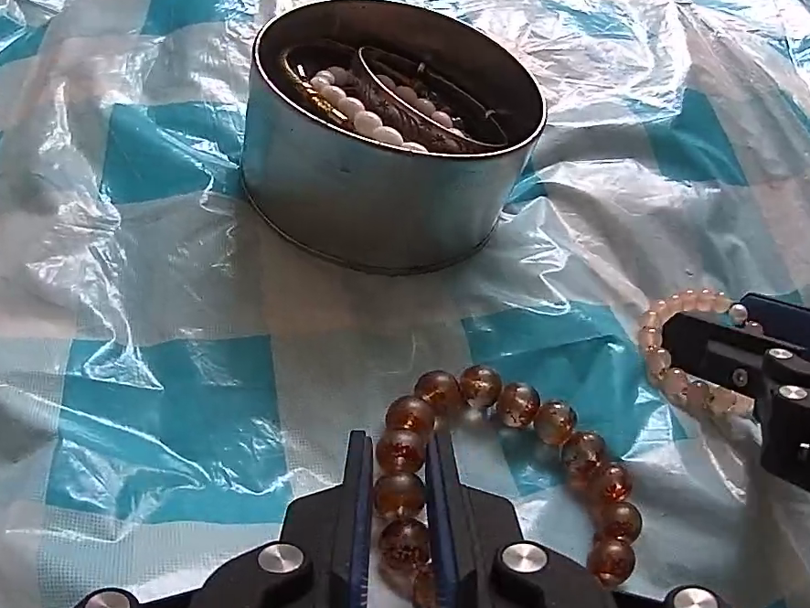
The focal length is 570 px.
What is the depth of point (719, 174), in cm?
21.9
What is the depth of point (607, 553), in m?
0.119
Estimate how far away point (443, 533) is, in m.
0.087
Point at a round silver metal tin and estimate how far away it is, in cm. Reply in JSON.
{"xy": [395, 206], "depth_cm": 15.6}
